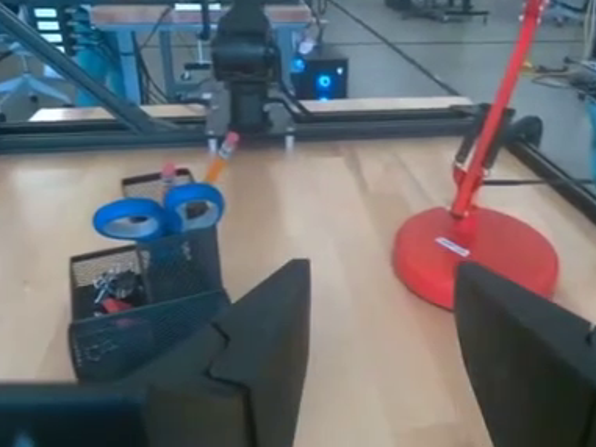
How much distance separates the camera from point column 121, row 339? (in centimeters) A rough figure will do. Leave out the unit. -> 33
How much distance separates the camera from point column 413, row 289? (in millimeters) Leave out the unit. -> 442
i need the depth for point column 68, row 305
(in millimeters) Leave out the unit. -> 438
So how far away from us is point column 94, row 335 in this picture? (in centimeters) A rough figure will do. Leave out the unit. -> 33
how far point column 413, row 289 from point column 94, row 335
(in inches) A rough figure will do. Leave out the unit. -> 10
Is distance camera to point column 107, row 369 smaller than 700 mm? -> yes
